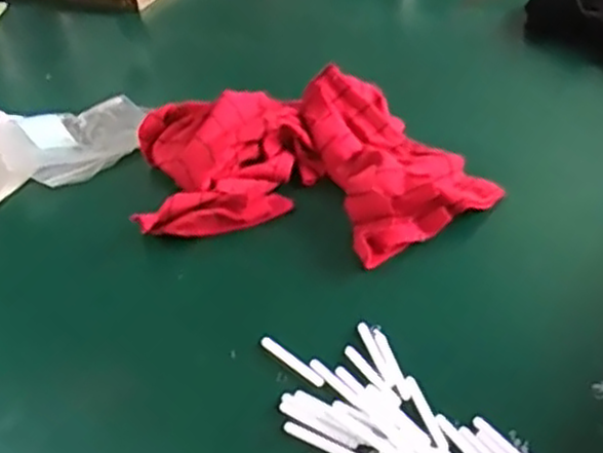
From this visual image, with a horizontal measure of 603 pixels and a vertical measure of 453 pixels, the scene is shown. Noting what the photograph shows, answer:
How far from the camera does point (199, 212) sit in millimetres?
633

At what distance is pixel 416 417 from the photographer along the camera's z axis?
482 millimetres

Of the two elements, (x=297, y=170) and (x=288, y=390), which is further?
(x=297, y=170)

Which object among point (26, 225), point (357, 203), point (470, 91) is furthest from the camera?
point (470, 91)

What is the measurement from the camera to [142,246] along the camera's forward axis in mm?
650

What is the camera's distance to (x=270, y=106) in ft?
2.317

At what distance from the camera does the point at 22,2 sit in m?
1.033

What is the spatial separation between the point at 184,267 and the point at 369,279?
156 mm

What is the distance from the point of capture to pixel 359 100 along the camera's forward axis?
0.710m

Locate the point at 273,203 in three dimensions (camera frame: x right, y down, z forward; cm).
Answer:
(-2.4, -1.9, 64.8)

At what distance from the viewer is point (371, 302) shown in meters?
0.566

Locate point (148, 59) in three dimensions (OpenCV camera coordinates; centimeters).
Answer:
(-19.3, -21.2, 97.1)

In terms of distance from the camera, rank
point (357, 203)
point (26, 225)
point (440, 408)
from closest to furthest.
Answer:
point (440, 408) → point (357, 203) → point (26, 225)

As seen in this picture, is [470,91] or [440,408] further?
[470,91]

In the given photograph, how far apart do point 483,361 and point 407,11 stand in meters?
0.742

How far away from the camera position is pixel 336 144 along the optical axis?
0.683 metres

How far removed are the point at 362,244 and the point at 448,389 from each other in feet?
0.469

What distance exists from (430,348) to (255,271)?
0.156 meters

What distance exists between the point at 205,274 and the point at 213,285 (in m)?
0.018

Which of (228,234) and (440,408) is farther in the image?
(228,234)

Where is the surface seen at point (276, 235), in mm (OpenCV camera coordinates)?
(-21, 8, 637)

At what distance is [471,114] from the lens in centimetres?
77.9

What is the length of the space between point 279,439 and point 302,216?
0.225 m
